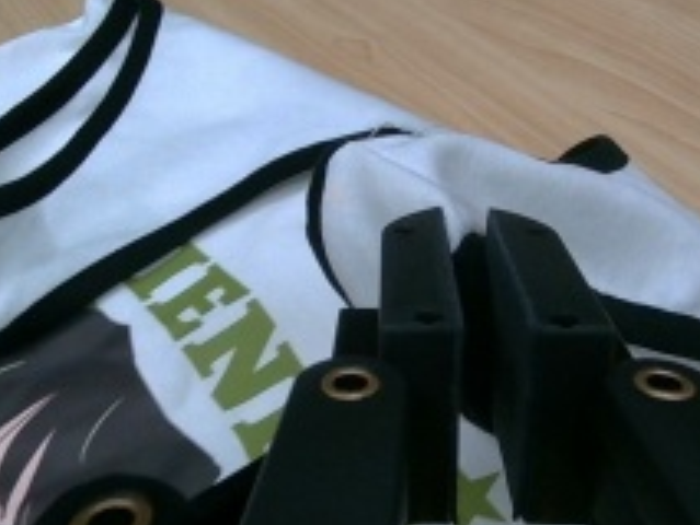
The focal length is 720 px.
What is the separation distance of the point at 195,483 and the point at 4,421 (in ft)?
0.175

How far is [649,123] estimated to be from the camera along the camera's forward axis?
25.7 centimetres

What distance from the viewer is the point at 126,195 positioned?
0.773 ft

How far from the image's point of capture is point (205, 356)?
0.197 m

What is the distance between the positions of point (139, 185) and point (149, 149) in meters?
0.017

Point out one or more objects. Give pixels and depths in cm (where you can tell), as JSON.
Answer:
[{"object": "looped neckline", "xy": [34, 106], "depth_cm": 25.0}, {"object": "shoulder strap", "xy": [491, 178]}]

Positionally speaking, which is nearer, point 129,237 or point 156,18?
point 129,237

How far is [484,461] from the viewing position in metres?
0.175

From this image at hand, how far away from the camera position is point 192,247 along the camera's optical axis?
0.223m

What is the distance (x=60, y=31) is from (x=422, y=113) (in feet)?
0.497

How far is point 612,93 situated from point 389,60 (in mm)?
89

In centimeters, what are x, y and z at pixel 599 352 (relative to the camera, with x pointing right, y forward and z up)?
(2.5, 7.1, -0.9)

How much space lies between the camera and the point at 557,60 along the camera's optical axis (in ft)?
0.929

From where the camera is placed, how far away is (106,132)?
0.251 metres

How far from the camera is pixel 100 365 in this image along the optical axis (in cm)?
19.8

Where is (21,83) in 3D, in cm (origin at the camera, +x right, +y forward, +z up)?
(-12.3, 27.3, 6.8)

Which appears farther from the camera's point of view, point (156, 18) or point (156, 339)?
point (156, 18)

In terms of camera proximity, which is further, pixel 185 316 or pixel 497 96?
pixel 497 96
